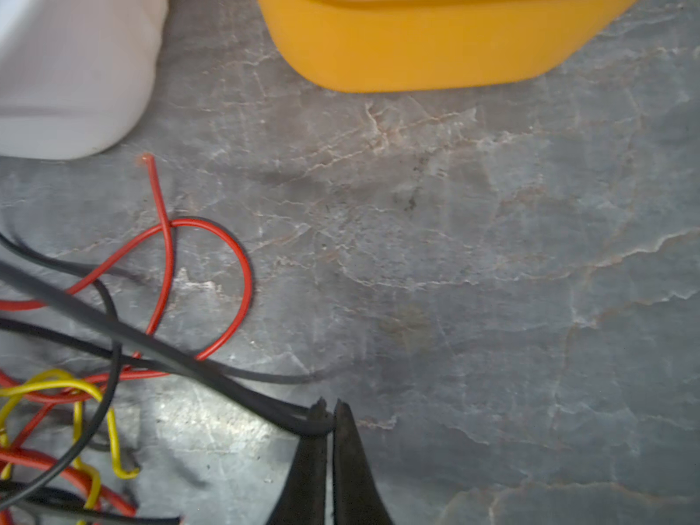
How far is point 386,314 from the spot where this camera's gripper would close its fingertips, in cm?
5.1

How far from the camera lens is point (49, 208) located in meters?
0.128

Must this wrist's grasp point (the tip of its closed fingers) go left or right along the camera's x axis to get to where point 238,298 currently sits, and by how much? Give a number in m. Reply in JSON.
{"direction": "left", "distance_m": 0.042}

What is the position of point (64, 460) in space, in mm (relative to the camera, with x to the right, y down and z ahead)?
(-97, 63, 95)

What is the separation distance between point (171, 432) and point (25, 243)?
0.353 ft

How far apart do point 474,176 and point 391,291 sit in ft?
0.202

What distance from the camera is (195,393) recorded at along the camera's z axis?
12.6 cm

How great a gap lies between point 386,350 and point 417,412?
27mm

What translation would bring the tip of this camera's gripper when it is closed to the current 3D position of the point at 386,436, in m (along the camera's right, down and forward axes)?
(0.024, 0.022, 0.034)

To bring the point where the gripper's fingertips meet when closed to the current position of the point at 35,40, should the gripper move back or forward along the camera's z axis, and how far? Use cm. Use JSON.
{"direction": "back", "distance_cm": 2.3}

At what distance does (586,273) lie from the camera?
0.448ft

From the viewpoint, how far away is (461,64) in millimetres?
111

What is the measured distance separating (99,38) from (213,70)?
0.166 feet

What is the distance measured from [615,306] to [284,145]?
0.160 meters

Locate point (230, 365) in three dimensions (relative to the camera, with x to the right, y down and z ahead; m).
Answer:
(-0.053, 0.043, 0.128)

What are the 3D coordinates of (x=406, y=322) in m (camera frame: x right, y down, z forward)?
(0.024, 0.024, 0.132)

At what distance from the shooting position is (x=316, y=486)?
61mm

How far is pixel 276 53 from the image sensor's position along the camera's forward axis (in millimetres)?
136

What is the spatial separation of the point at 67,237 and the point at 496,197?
199mm

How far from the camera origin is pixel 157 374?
4.94 inches

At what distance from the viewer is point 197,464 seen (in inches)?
4.91

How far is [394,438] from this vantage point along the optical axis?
12.9cm
